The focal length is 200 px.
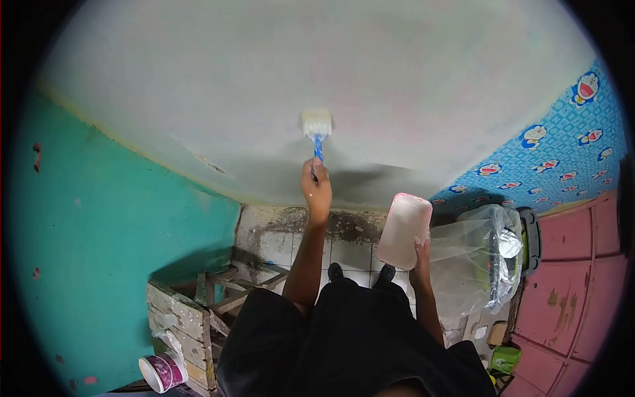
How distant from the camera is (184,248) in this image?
105.4 centimetres

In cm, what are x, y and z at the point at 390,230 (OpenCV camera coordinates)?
(18.1, 6.5, 51.5)

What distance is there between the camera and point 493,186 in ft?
2.162

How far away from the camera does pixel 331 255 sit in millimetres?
1509

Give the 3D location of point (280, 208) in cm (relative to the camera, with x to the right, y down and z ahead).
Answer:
(-33.5, 1.6, 163.1)

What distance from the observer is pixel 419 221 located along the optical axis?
537mm

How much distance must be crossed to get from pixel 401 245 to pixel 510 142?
43.8 cm

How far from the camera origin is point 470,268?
0.608 meters

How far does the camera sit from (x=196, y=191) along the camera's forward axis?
1.103 metres

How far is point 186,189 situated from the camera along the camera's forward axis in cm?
101.1

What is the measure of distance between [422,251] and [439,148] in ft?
0.966

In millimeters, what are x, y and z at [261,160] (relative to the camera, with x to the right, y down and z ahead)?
(-225, -167, 715)

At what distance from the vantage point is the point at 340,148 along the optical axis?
0.588 meters

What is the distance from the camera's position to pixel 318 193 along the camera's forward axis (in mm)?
438
